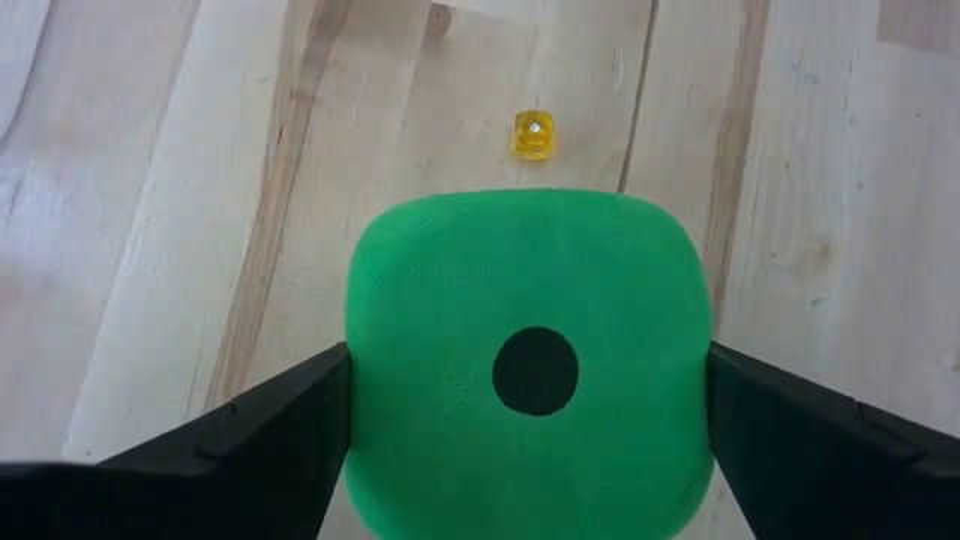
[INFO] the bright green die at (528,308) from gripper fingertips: 0.7 inches
